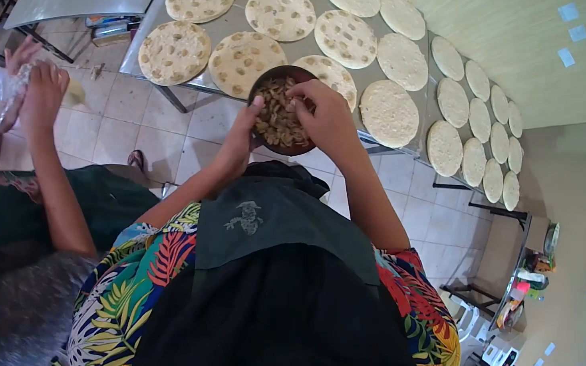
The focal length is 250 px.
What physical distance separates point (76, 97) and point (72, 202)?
0.19 metres

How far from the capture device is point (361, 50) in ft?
2.05

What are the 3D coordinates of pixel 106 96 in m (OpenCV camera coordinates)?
(-1.142, -0.535, 1.124)

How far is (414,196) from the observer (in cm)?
157.1

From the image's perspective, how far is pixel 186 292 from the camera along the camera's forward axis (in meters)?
0.17

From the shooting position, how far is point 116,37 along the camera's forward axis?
3.361 feet

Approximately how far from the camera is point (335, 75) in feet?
2.02

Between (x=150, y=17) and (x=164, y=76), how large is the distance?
0.827 ft

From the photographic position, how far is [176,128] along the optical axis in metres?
1.23

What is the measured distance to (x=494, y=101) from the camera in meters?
0.85

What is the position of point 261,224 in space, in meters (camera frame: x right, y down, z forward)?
(-0.032, 0.042, 0.244)

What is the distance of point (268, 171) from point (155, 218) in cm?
25.3

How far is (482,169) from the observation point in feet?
2.75

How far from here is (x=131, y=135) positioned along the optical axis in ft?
3.85

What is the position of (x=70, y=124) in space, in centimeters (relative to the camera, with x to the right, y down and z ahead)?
(-142.6, -37.2, 105.8)

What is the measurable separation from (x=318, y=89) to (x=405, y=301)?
0.903ft
